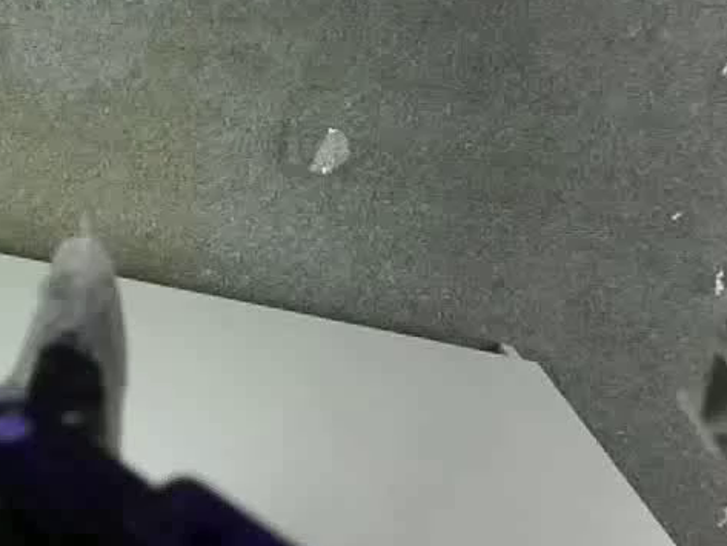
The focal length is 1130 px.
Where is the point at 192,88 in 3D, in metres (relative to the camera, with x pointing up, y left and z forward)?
(0.202, 0.187, 1.214)

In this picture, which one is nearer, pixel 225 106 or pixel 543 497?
pixel 543 497

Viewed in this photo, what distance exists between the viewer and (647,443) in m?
1.341

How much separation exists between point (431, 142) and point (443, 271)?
0.145 meters

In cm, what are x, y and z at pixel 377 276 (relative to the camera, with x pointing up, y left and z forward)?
(-0.3, -1.2, 127.6)

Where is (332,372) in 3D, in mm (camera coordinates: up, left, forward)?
(-92, 31, 1060)

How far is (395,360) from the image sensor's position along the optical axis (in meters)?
1.147

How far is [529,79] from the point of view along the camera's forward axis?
1241 mm

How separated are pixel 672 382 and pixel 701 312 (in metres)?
0.083

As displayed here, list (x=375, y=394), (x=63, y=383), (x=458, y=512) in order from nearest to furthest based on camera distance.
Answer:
(x=63, y=383)
(x=458, y=512)
(x=375, y=394)

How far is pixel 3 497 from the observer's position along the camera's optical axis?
0.336 feet

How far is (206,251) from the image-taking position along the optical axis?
1.255m

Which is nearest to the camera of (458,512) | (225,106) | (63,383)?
(63,383)

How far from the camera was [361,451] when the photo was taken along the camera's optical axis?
2.915ft

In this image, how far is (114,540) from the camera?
3.52 inches

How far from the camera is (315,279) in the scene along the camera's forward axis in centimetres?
127.2

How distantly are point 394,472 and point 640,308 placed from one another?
0.538 meters

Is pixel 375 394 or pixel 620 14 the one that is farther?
pixel 620 14

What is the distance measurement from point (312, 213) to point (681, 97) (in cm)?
40.6

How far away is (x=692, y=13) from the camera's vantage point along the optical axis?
1240 millimetres

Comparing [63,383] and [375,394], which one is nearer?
[63,383]

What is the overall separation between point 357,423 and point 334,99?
42.7cm

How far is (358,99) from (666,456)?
53.0 centimetres
